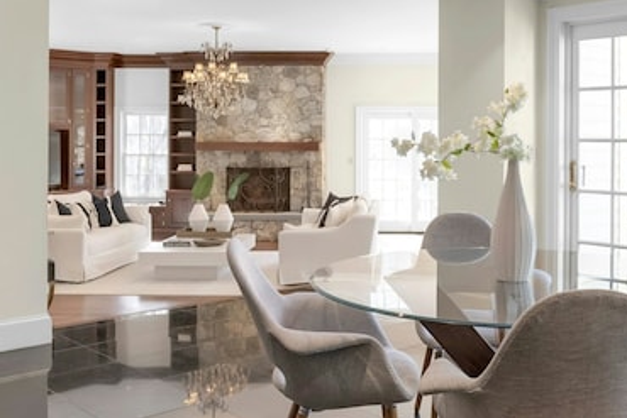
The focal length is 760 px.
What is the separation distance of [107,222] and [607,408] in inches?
290

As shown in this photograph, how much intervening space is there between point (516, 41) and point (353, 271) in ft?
10.0

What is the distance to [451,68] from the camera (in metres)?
5.59

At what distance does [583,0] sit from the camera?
17.2 ft

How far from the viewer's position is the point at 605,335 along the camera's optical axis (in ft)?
5.45

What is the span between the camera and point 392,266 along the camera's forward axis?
3.11 metres

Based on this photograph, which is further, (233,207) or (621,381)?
(233,207)

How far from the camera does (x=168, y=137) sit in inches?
461

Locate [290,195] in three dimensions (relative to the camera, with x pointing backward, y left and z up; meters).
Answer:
(-11.19, 0.32, 0.19)

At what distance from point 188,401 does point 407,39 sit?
23.3 ft

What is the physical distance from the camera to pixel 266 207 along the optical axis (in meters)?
11.2

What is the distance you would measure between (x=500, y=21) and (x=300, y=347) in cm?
381

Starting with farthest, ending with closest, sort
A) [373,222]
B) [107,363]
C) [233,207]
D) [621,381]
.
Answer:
[233,207] → [373,222] → [107,363] → [621,381]

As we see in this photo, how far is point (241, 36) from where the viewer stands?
978cm

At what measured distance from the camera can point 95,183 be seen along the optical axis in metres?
11.7

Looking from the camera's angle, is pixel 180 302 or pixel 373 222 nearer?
pixel 180 302

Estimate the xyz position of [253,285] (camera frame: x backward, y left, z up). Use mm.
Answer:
(-2443, 187, -242)

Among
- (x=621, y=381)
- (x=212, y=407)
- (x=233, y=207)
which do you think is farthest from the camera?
(x=233, y=207)

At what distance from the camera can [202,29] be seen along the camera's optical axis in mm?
9382

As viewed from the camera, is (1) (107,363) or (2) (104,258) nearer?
(1) (107,363)

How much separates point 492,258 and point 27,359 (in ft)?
8.93

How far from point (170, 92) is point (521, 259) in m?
9.56

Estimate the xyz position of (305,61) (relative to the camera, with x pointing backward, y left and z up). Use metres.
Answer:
(-10.99, 0.09, 2.09)
